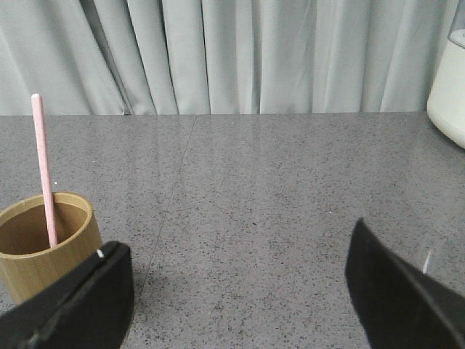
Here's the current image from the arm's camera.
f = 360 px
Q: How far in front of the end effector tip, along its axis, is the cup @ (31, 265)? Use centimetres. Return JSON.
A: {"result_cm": 12.3}
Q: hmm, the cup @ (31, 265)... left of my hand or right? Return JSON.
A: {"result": "left"}
